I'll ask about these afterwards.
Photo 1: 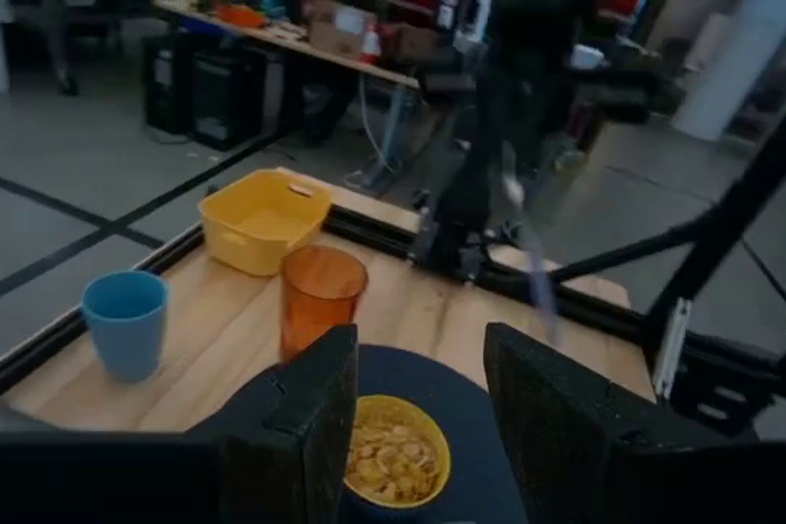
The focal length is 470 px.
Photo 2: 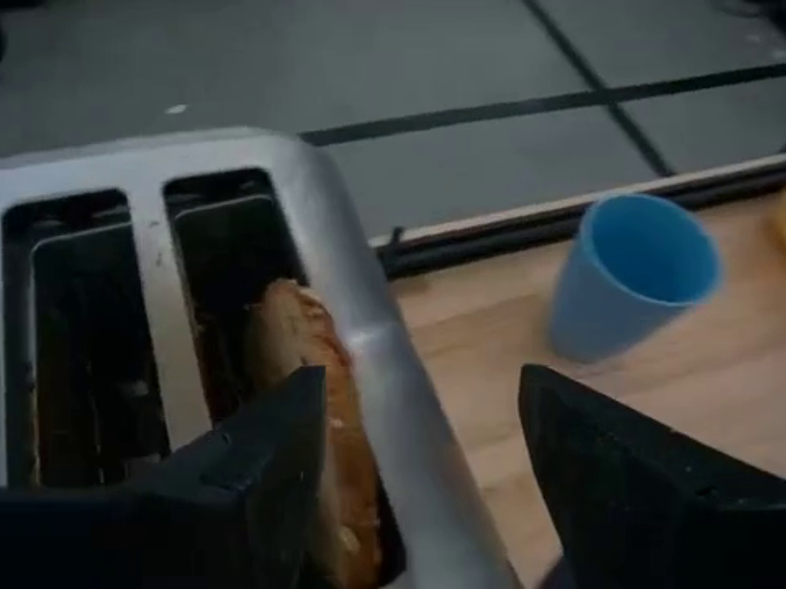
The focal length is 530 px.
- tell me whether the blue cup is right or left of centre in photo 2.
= right
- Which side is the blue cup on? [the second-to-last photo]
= left
